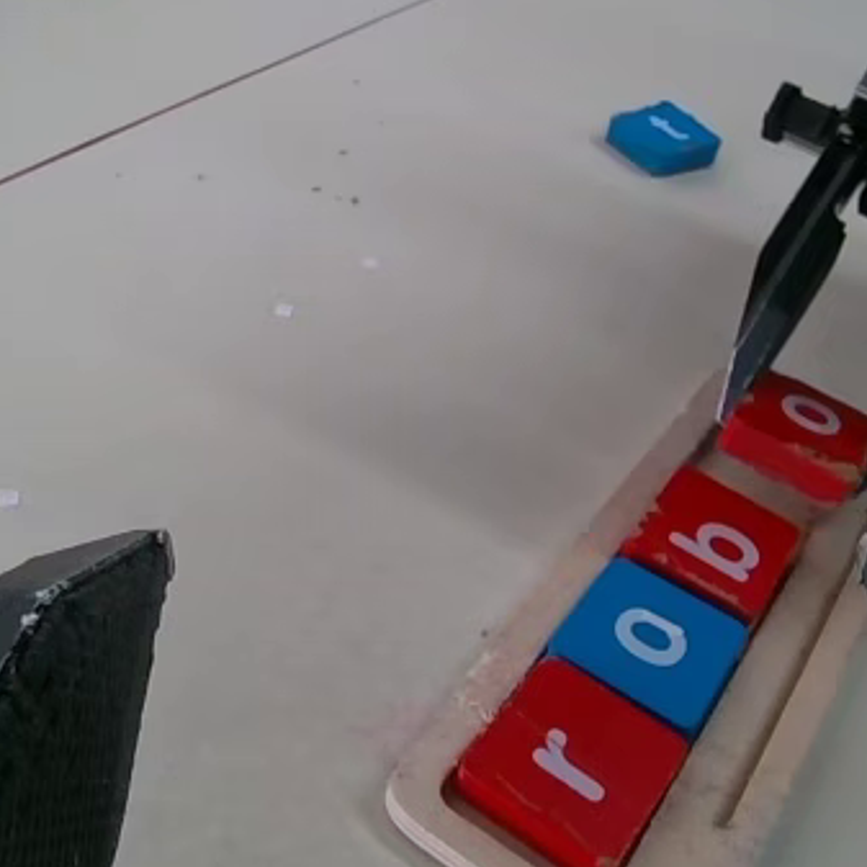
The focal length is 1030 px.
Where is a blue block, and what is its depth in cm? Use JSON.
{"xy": [657, 644], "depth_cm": 19.4}
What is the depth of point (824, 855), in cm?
17.7
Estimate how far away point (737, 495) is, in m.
0.226
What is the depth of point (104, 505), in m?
0.203
